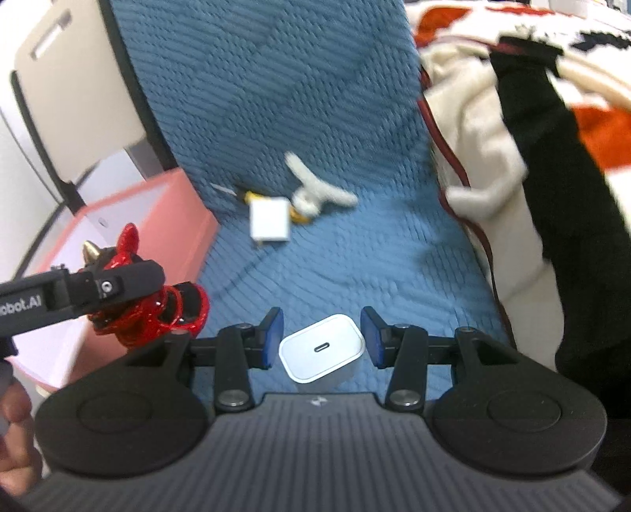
Operator: Say how far pixel 388,164 is from the charger at 322,349.
Robot: ~0.319 meters
Operator: If you stretched a string from pixel 350,122 straight to pixel 413,364, how long would it be?
Robot: ~0.344 meters
Operator: Quick sanity check: the charger at 322,349 more than 0.3 meters out from the camera?
Robot: nope
